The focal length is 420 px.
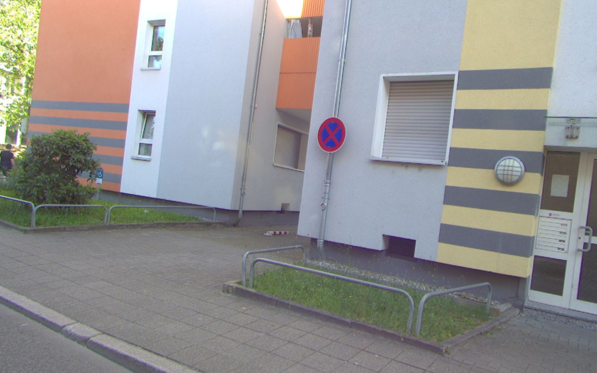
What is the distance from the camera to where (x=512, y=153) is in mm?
5620

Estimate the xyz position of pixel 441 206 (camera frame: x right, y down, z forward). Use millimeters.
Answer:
(2162, 291, 6142)

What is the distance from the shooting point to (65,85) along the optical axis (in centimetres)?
1607

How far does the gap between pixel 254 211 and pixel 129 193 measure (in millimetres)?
4253

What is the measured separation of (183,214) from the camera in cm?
1315

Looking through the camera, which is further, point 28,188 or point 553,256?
point 28,188

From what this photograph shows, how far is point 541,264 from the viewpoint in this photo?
5.72 meters

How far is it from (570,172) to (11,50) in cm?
3625

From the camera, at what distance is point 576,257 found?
5.46 m

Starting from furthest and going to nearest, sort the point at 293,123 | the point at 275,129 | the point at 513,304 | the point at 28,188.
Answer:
1. the point at 293,123
2. the point at 275,129
3. the point at 28,188
4. the point at 513,304

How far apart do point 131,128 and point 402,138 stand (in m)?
10.3

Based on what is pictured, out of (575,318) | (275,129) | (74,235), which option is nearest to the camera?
(575,318)

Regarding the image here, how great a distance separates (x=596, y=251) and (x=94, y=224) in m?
9.32

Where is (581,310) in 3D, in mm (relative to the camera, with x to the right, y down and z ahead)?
(3878, 1635, 5378)

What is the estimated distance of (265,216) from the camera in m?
13.9

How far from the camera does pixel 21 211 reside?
9.57 meters

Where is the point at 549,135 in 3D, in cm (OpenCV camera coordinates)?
(340, -67, 543)

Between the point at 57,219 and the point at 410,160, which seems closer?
the point at 410,160

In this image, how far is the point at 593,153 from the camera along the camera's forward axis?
17.8 ft

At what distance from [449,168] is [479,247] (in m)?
1.20

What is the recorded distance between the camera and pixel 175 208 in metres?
11.0

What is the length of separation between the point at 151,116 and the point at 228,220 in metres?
4.85

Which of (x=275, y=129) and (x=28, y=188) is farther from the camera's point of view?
(x=275, y=129)
